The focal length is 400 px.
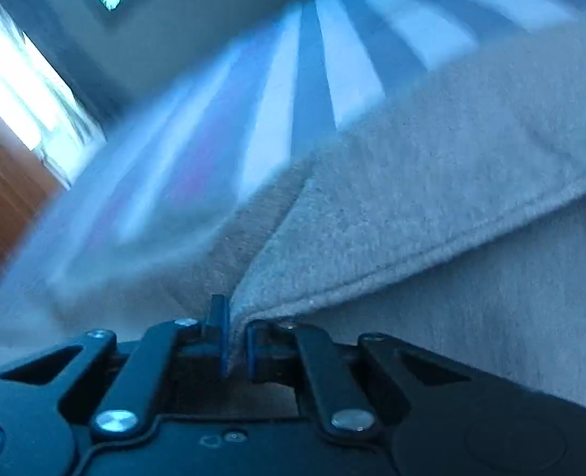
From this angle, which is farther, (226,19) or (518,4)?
(226,19)

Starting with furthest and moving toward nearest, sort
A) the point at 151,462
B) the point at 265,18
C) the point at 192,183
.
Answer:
the point at 265,18 → the point at 192,183 → the point at 151,462

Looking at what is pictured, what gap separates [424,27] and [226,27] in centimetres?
154.2

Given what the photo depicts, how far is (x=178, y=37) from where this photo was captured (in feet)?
5.70

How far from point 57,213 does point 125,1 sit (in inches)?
52.77

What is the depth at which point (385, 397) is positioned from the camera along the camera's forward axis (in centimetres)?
7.5

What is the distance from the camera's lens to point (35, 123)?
352.3 cm

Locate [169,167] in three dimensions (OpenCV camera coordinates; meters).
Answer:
(-0.197, -0.114, 0.619)

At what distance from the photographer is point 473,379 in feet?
0.23

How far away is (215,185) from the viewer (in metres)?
0.45

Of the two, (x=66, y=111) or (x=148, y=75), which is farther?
(x=66, y=111)

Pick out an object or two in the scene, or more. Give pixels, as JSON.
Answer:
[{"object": "pants", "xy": [435, 180]}]

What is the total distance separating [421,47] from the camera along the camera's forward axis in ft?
1.33

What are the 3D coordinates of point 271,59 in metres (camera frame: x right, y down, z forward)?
(-0.037, -0.363, 0.767)

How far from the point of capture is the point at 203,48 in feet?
5.79

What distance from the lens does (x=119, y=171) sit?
2.743 ft

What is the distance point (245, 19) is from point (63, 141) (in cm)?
291.3

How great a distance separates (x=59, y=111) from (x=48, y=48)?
211.5 cm
